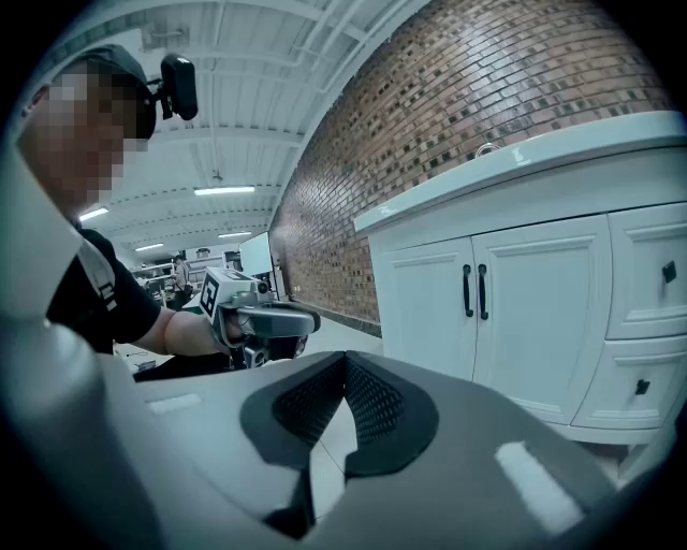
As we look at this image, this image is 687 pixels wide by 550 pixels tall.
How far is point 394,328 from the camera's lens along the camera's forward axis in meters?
0.520

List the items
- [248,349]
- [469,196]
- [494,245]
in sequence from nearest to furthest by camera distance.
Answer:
1. [248,349]
2. [494,245]
3. [469,196]

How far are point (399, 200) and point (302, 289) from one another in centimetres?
251.7

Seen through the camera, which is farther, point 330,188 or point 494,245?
point 330,188

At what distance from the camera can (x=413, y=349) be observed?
454 mm

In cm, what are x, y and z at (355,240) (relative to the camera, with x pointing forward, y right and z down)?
(132.0, 9.4, -27.0)

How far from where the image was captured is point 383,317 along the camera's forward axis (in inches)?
22.02

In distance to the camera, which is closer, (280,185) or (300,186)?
(300,186)

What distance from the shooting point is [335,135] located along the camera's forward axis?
1.304 metres

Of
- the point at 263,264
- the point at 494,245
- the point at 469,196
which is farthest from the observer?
the point at 263,264

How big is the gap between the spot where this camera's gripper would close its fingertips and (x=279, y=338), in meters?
0.134

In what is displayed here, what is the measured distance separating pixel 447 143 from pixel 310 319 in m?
0.946

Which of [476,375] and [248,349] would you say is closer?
[248,349]

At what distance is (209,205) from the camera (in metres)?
2.903

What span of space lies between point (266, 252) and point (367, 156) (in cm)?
270.4

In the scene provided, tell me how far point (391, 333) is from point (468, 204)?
1.479ft

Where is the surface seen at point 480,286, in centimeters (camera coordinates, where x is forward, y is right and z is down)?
(27.0, 27.3, 2.7)

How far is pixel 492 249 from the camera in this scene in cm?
25.4

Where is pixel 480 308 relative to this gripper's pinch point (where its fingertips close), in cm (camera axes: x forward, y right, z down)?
(17.4, 29.5, 2.4)

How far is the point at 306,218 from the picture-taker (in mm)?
2133

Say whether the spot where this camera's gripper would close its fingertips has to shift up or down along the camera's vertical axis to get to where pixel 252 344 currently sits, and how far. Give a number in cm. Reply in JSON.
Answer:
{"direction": "down", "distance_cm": 4.7}

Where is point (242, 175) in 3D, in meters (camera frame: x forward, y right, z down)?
(2.434, -1.884, -1.788)

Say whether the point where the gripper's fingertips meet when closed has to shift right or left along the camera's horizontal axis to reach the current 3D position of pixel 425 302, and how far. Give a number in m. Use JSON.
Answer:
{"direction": "right", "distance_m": 0.225}

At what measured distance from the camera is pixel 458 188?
0.886 ft

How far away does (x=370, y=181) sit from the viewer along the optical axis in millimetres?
1058

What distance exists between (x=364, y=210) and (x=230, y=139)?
7.556 feet

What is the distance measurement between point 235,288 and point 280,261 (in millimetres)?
3789
